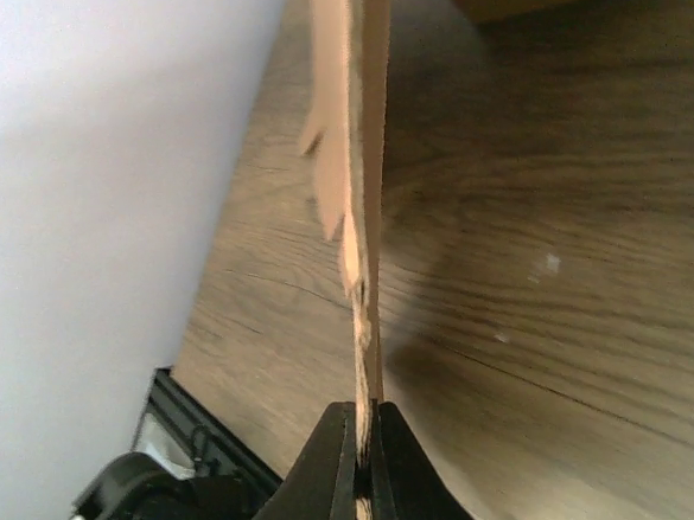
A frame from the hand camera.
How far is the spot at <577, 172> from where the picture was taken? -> The spot at <577, 172> sits about 31.6 centimeters away.
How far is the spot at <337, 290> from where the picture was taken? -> The spot at <337, 290> sits about 46.3 centimeters away.
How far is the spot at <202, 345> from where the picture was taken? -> The spot at <202, 345> sits about 63.5 centimeters away.
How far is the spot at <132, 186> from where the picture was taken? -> The spot at <132, 186> sits about 66.3 centimeters away.
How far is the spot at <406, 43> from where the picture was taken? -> The spot at <406, 43> sits about 47.4 centimeters away.
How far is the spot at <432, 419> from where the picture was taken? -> The spot at <432, 419> sits about 35.3 centimeters away.
